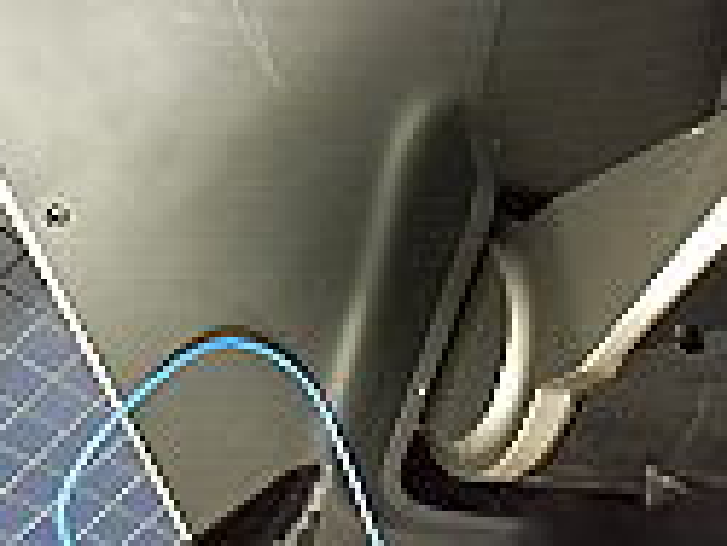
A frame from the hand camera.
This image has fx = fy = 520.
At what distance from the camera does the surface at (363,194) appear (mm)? ~267 mm.
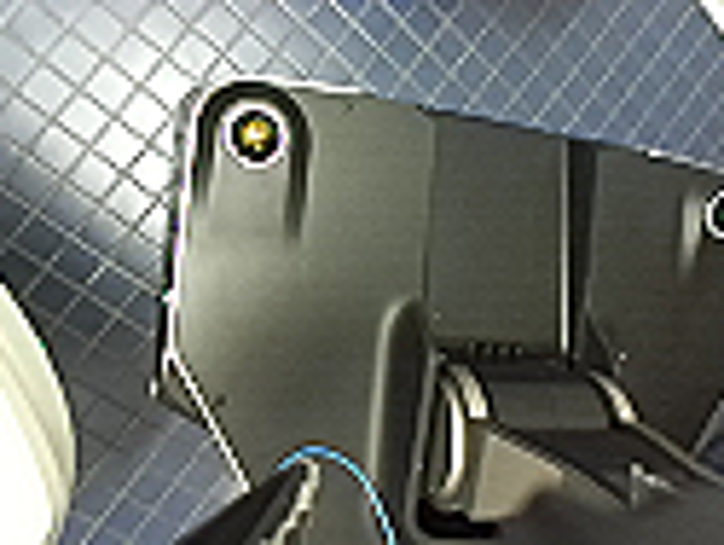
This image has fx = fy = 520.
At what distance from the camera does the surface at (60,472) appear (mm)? ~308 mm.
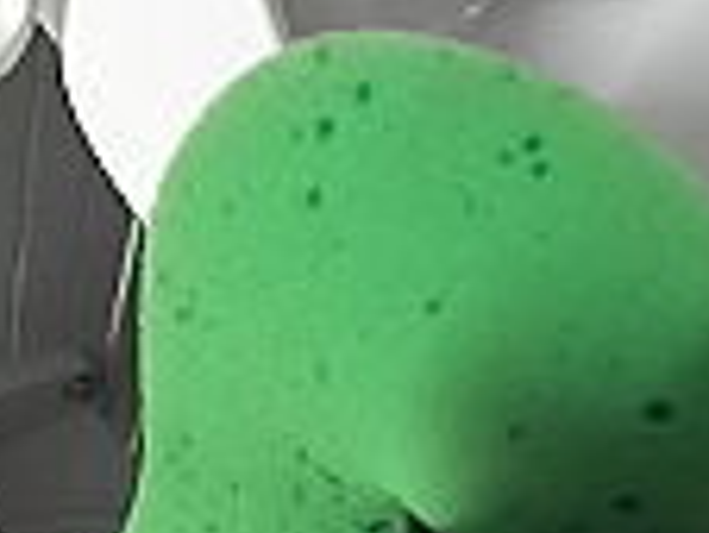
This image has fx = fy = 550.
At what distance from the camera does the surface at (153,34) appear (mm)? ~182 mm.
